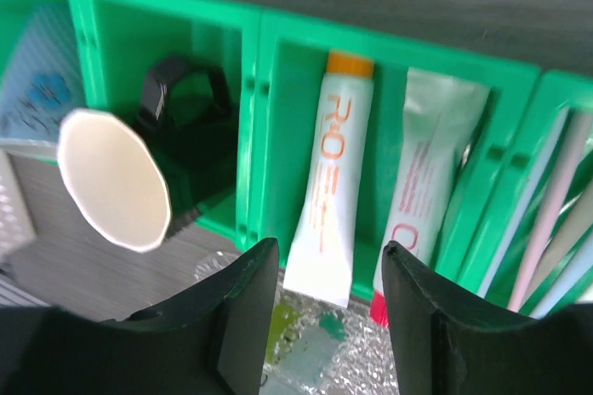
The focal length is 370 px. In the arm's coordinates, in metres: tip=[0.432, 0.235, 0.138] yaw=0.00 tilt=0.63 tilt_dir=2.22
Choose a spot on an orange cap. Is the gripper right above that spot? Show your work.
Orange cap: at (345, 63)
Where the gripper would land: (400, 166)
Offset right in the picture ≈ -0.027 m
Offset up in the picture ≈ 0.066 m
Picture right, in the arm's axes = (cos(yaw), sin(yaw)) = (cos(0.00), sin(0.00)) = (1.000, 0.000)
Picture up, in the arm's axes = (-sin(yaw), cos(yaw)) = (0.000, 1.000)
Move = offset right · picture right + offset up · picture up = -0.027 · (1.000, 0.000) + 0.066 · (0.000, 1.000) = (-0.027, 0.066) m
New position = tip + move = (0.432, 0.235) + (-0.027, 0.066) = (0.405, 0.301) m
Length of the move = √((-0.027)² + 0.066²) = 0.071 m
Lined up (within 0.02 m)? 0.071 ≥ 0.02, so no
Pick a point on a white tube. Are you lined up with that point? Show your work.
White tube: at (317, 275)
Where the gripper would land: (400, 166)
Offset right in the picture ≈ -0.042 m
Offset up in the picture ≈ -0.070 m
Picture right, in the arm's axes = (cos(yaw), sin(yaw)) = (cos(0.00), sin(0.00)) = (1.000, 0.000)
Picture up, in the arm's axes = (-sin(yaw), cos(yaw)) = (0.000, 1.000)
Move = offset right · picture right + offset up · picture up = -0.042 · (1.000, 0.000) + (-0.070) · (0.000, 1.000) = (-0.042, -0.070) m
New position = tip + move = (0.432, 0.235) + (-0.042, -0.070) = (0.390, 0.165) m
Length of the move = √((-0.042)² + (-0.070)²) = 0.082 m
Lined up (within 0.02 m)? 0.082 ≥ 0.02, so no
